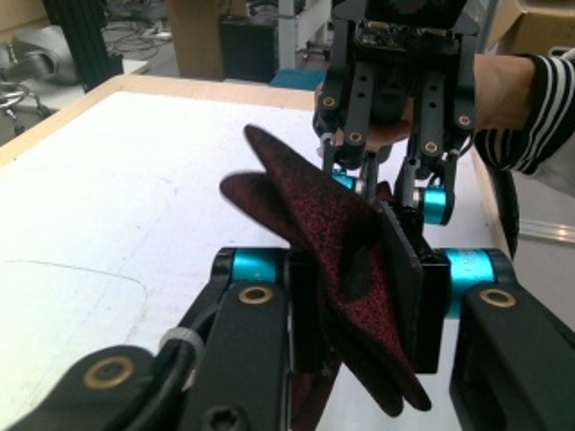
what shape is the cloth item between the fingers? It's shaped like a bow, pinched in the middle and flaring out toward the ends.
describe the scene A gripper is holding a piece of dark fabric over a white work surface with a light wood edge. A second gripper is across from it, with a person's arm behind it. The background looks like a cluttered lab or workshop with boxes and cables.
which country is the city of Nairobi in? Nairobi is in Kenya.
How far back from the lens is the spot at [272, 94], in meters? 0.635 m
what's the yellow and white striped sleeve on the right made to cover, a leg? No, an arm, and the stripes are black and white.
